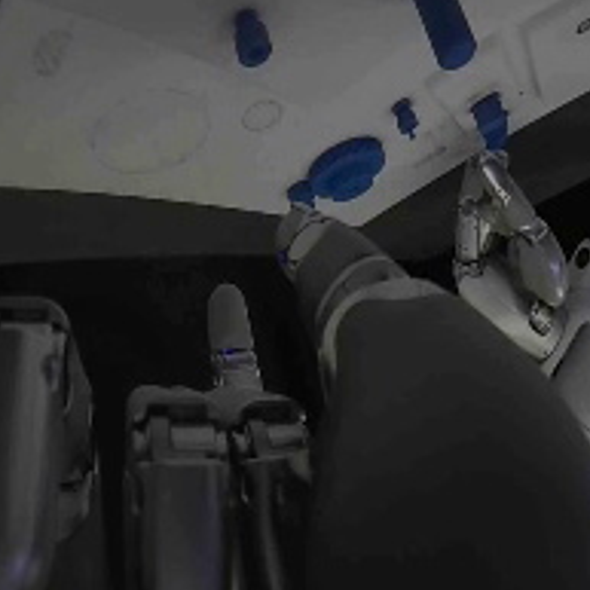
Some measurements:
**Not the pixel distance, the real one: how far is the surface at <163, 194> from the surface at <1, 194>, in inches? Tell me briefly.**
The surface at <163, 194> and the surface at <1, 194> are 4.1in apart.

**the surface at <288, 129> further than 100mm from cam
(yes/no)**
yes

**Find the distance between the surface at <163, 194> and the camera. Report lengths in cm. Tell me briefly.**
The range from the camera to the surface at <163, 194> is 27.0cm.

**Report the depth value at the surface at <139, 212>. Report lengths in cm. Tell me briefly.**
The range from the camera to the surface at <139, 212> is 28.0cm.

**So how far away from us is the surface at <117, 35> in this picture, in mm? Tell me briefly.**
The camera is separated from the surface at <117, 35> by 146mm.

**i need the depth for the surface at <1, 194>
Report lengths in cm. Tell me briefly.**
The surface at <1, 194> has a depth from the camera of 19.9cm.

